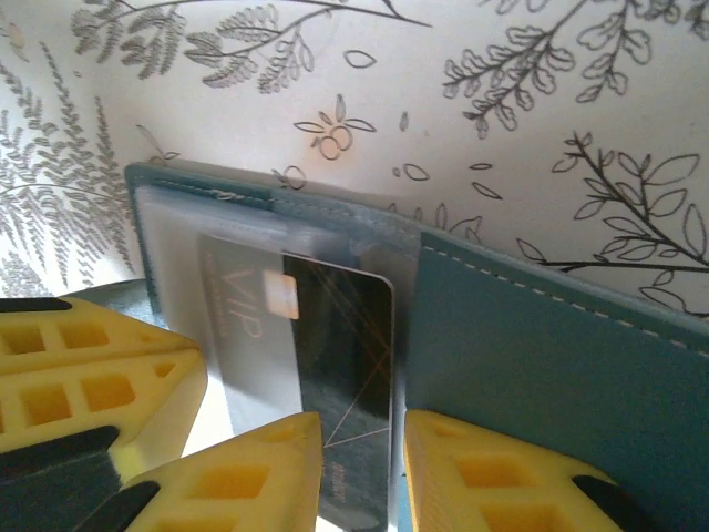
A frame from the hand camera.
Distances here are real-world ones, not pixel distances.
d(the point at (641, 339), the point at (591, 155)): 2.8 cm.
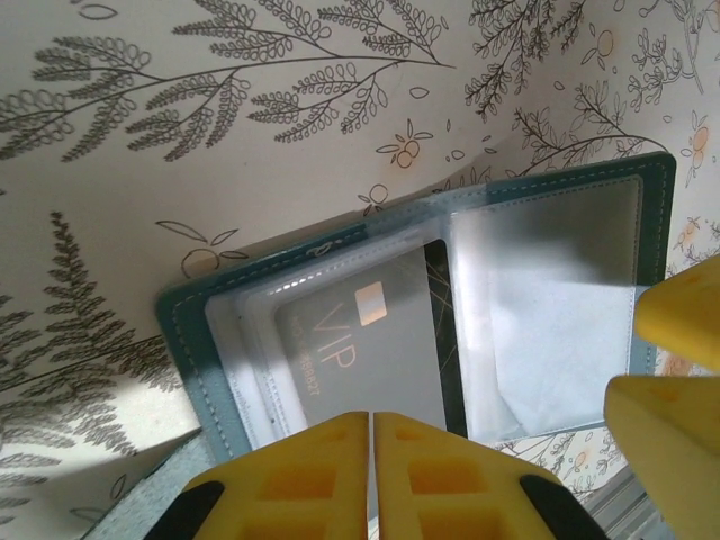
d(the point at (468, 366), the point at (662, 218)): 7.8 cm.
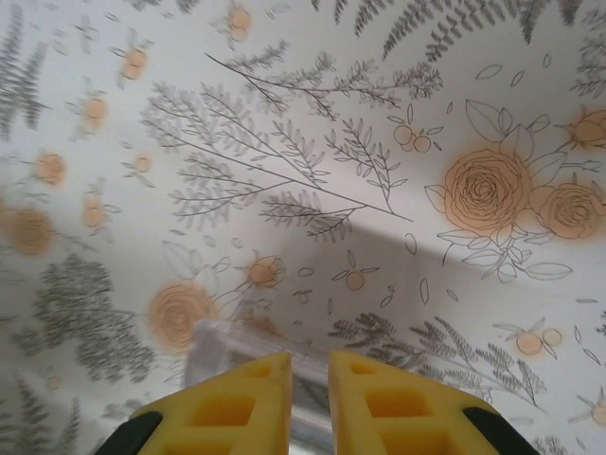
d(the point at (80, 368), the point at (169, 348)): 5.8 cm.
